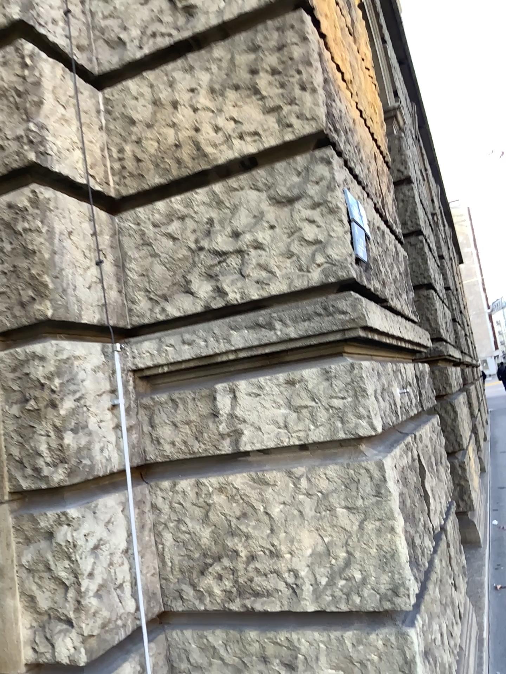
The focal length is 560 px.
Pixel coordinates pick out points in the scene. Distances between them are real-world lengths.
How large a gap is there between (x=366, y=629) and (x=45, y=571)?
1.00 meters

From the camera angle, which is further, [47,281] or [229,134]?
[229,134]

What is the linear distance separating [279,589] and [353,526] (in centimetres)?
34

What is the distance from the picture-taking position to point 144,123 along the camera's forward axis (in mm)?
2125

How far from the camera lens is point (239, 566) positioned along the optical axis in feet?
6.13

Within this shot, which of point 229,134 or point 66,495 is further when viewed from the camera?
point 229,134

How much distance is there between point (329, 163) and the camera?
6.18ft

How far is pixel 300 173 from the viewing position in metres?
1.88

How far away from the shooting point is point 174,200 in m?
2.07

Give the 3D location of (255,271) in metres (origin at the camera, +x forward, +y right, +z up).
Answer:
(1.92, 0.01, 0.20)

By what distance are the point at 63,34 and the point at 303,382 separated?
1599 mm

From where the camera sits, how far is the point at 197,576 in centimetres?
193

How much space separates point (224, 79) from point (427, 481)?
5.89 ft

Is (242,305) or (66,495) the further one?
(242,305)

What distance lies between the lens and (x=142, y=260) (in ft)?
6.92

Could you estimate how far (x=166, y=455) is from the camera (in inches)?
79.2

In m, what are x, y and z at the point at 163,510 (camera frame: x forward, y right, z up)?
(1.98, -0.31, -0.64)

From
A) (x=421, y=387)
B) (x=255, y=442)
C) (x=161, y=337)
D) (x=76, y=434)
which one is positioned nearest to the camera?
(x=76, y=434)

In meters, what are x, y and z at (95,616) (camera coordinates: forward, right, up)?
(1.66, -0.46, -0.85)

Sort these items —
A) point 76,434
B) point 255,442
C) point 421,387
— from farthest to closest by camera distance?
point 421,387
point 255,442
point 76,434

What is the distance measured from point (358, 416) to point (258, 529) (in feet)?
1.66

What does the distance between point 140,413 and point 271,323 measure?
1.99ft

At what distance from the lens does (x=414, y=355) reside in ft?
8.98
